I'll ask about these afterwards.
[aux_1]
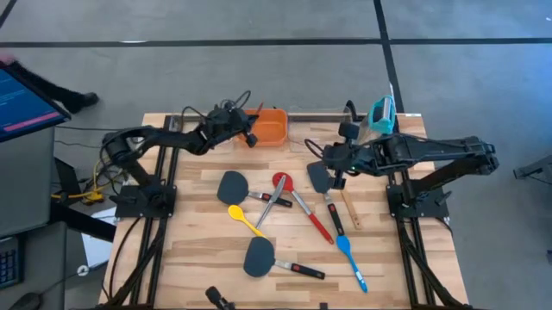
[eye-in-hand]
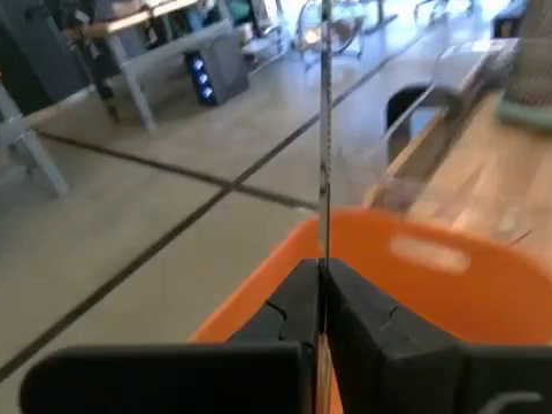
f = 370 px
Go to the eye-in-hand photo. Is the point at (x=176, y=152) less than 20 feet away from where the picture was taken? Yep.
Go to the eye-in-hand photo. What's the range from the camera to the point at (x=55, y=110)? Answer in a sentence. The camera sees the point at (x=55, y=110) at a depth of 14.2 feet.
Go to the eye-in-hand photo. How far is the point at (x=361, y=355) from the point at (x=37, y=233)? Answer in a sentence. From the point at (x=361, y=355) to the point at (x=37, y=233) it is 8.5 feet.
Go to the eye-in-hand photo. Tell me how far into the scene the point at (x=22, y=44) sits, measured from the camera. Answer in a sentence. Along the camera's viewing axis, the point at (x=22, y=44) is 12.7 feet out.
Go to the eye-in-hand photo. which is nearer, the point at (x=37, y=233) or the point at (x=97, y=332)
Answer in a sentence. Between the point at (x=37, y=233) and the point at (x=97, y=332), the lens is nearest to the point at (x=97, y=332).
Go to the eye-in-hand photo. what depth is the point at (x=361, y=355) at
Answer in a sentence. As far as I can tell, the point at (x=361, y=355) is 0.2 feet from the camera.
